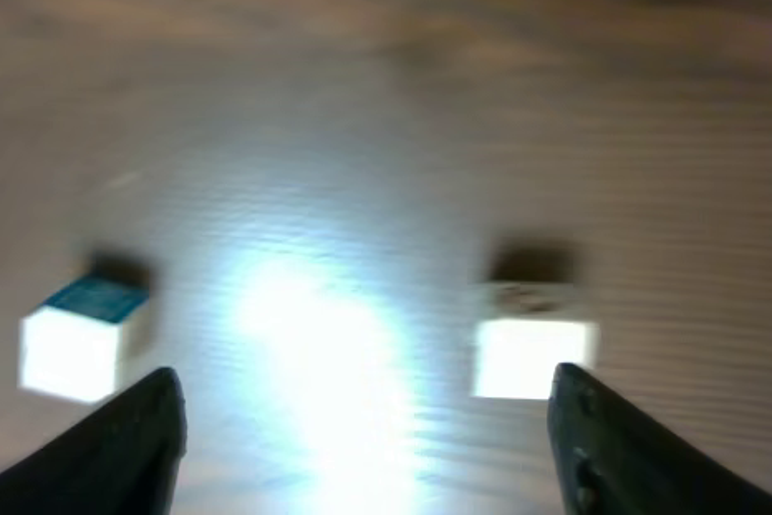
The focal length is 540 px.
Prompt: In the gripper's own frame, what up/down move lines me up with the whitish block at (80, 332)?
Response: Move the gripper 1.7 inches down.

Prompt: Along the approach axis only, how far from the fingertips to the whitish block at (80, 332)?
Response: Still 3.2 inches.

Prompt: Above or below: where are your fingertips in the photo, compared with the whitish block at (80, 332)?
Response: In the photo, the fingertips are below the whitish block at (80, 332).

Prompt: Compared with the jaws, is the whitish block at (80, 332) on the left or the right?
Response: Left, no doubt.

